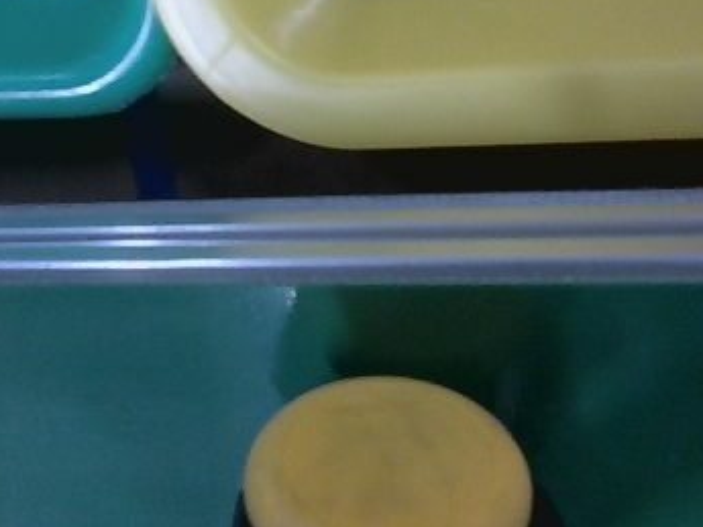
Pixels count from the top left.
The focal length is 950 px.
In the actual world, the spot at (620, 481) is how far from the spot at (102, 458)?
I'd say 86 millimetres.
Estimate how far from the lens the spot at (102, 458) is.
About 165 millimetres from the camera.
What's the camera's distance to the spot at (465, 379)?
146 millimetres from the camera.
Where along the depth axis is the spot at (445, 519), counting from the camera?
Somewhere near 128 millimetres.
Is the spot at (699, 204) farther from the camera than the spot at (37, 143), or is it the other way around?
The spot at (37, 143) is the more distant one.
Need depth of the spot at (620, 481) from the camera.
That's 148 millimetres.
